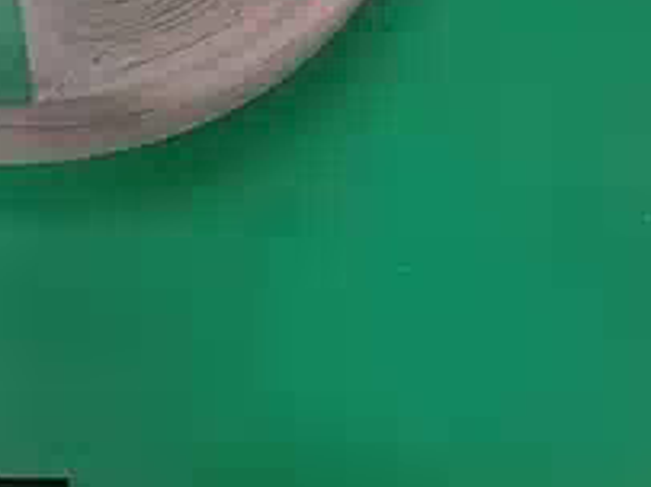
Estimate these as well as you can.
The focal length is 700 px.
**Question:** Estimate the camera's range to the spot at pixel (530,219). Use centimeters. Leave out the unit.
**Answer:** 33.7

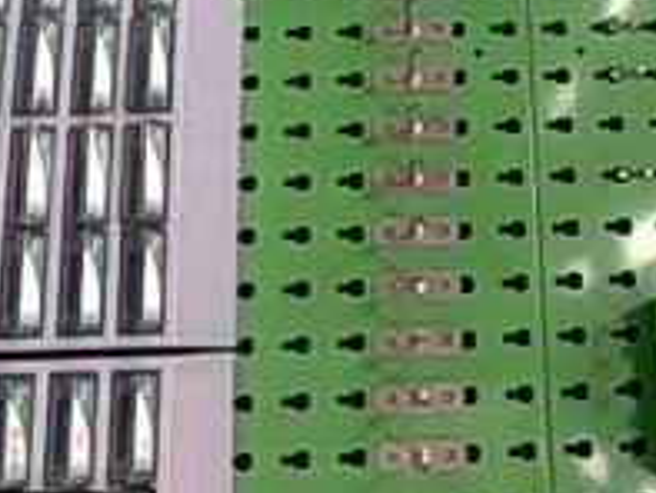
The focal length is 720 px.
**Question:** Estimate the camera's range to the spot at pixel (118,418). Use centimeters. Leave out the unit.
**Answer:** 52.2

